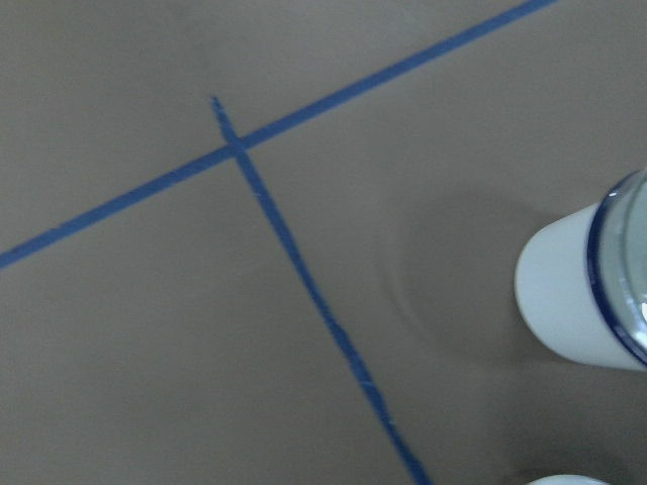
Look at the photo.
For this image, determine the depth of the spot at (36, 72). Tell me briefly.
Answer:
13.2 inches, roughly.
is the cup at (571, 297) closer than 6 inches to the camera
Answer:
no
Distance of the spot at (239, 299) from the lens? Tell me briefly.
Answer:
Somewhere near 12.3 inches.
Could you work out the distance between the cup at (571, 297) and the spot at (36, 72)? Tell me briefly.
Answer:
Looks like 14.9 inches.
